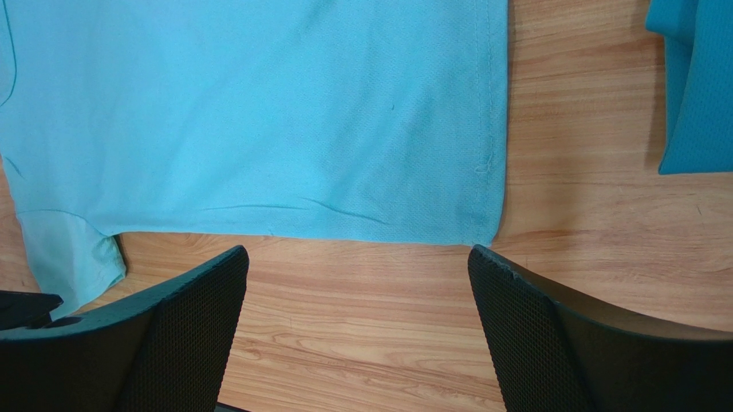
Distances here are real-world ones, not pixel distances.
Q1. Straight-line distance, the point at <449, 232> to the point at <269, 100>?
A1. 16.0cm

Q2. Which is farther away in this picture, the point at <64, 327> or the point at <473, 237>?
A2. the point at <473, 237>

Q3. which of the point at <114, 264> and the point at <582, 384> does the camera see from farther away
A3. the point at <114, 264>

Q4. Find the depth of the point at <449, 232>.
A4. 21.2cm

Q5. Checking: how far is the point at <269, 100> from my camera right now?
A5. 26.9cm

Q6. Tell me the distance from the viewpoint to the point at <727, 145>.
A6. 14.4cm

